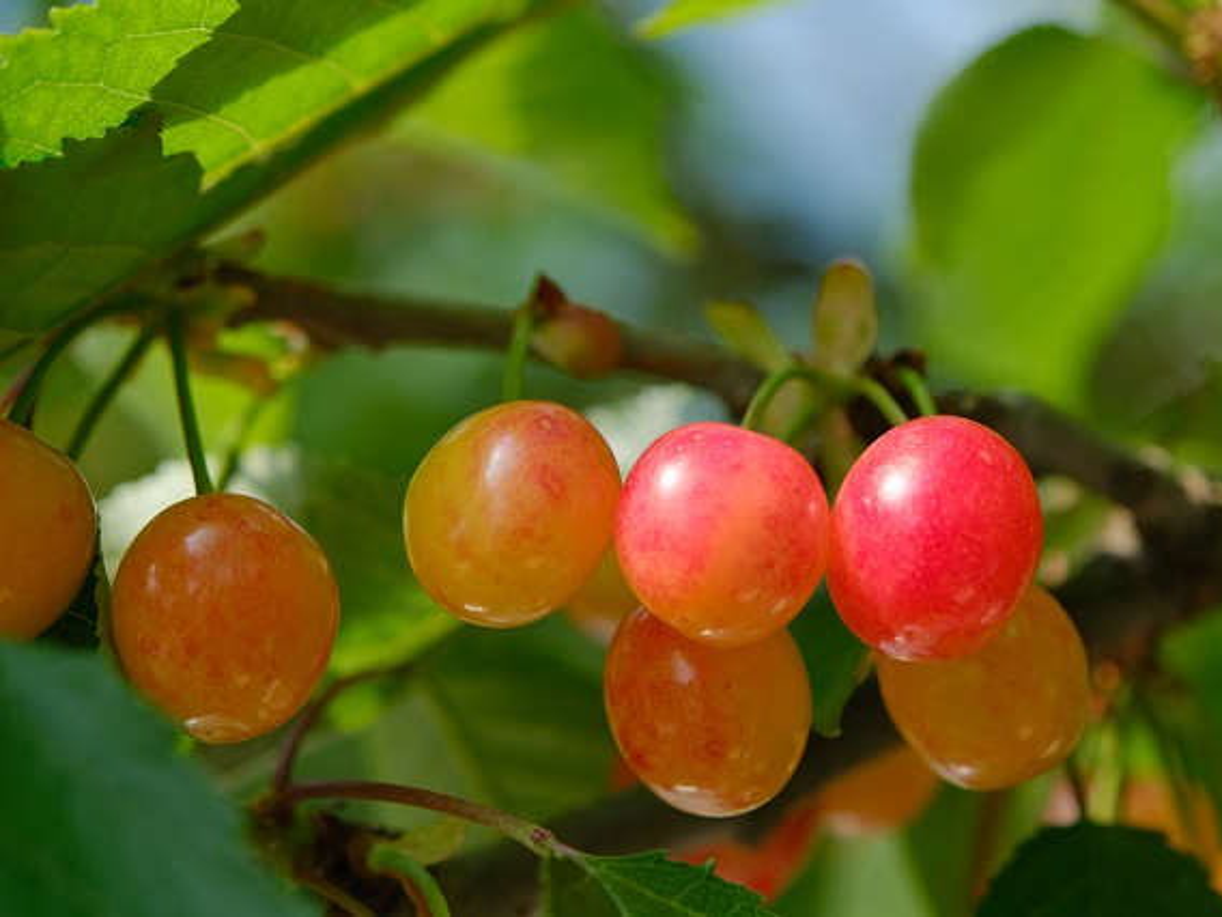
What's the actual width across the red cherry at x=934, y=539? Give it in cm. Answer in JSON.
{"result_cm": 2.1}
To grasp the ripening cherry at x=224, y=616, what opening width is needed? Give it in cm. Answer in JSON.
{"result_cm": 1.9}
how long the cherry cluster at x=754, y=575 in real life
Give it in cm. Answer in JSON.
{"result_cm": 6.0}
